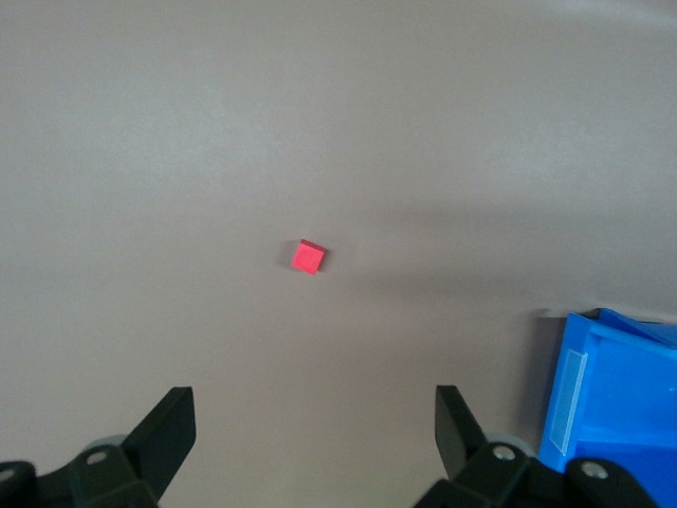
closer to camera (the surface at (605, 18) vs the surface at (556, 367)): The surface at (605, 18)
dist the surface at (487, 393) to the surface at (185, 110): 60.1 centimetres
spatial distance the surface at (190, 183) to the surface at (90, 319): 25.4 centimetres
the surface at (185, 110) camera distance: 54.3 centimetres
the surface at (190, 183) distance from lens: 56.3 centimetres
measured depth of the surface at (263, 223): 57.7 centimetres
